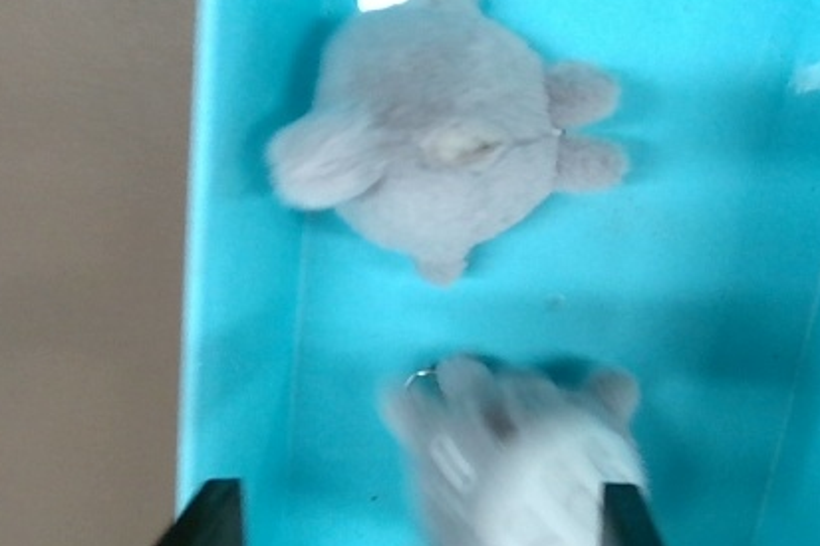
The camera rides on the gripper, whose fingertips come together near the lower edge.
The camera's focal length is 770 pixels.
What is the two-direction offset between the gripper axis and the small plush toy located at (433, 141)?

left by 0.2 cm, up by 9.0 cm

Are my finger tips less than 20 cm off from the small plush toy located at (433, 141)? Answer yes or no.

yes

